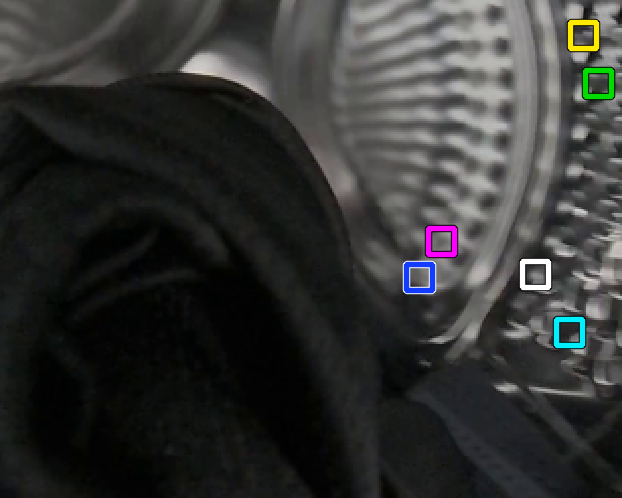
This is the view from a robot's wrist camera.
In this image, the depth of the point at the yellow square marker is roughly 0.201 meters.
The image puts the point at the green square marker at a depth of 0.210 meters.
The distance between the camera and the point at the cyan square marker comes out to 0.248 meters.
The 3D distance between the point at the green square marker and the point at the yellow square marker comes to 0.032 meters.
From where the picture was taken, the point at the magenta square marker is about 0.279 meters away.
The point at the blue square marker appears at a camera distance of 0.283 meters.
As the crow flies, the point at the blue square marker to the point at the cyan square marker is 0.111 meters.
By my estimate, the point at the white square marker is 0.277 meters from the camera.
